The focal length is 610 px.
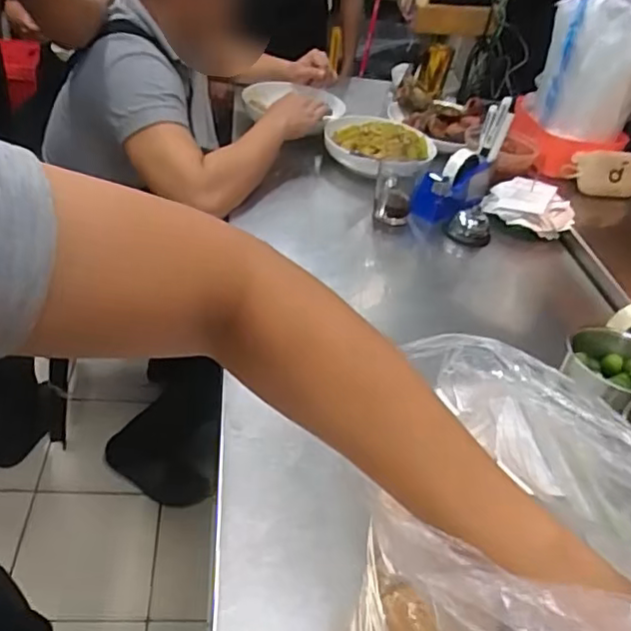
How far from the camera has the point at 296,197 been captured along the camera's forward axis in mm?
1140

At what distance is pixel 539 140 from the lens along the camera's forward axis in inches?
48.21

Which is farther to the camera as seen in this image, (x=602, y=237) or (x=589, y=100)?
(x=602, y=237)

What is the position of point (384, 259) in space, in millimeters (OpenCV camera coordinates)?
(125, -104, 1117)

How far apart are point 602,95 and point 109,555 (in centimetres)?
141.7

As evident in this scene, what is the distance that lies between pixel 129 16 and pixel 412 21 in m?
0.677

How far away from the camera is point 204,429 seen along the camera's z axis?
1.523 m

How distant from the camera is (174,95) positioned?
3.386 ft

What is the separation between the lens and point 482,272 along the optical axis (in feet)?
3.819

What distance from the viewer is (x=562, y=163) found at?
120.1cm

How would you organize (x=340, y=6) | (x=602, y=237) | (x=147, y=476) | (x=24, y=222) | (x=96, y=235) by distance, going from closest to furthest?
(x=24, y=222)
(x=96, y=235)
(x=602, y=237)
(x=147, y=476)
(x=340, y=6)

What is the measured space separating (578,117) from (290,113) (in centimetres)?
54.6

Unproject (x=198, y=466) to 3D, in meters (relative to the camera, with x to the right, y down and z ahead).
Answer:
(-0.296, 0.378, 1.533)

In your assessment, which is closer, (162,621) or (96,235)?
(96,235)

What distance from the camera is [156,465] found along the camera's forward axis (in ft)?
5.110

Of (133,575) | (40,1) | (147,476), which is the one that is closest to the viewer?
(40,1)

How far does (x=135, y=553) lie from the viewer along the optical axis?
4.710ft

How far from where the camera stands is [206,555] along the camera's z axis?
143.1 cm

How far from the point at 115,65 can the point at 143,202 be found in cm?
91.5

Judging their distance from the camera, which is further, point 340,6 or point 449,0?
point 340,6

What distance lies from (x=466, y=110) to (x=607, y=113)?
11.73 inches

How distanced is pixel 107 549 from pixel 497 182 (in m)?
1.186

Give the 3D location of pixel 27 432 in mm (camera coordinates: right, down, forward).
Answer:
(-757, 308, 1571)
